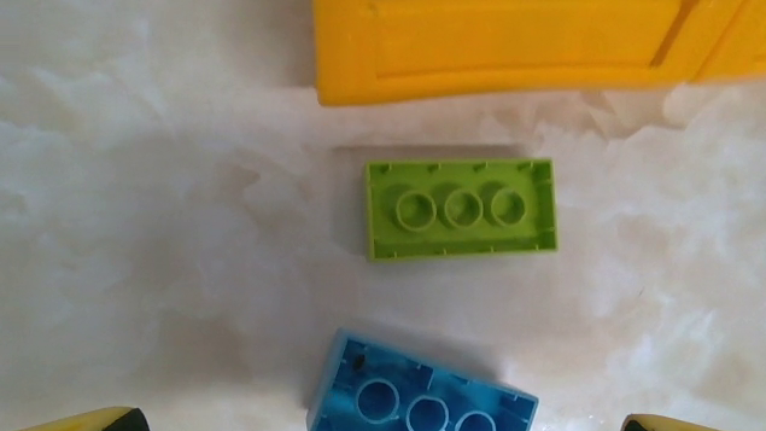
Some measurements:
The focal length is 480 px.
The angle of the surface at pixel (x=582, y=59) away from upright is 43 degrees.
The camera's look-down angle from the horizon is 76 degrees.
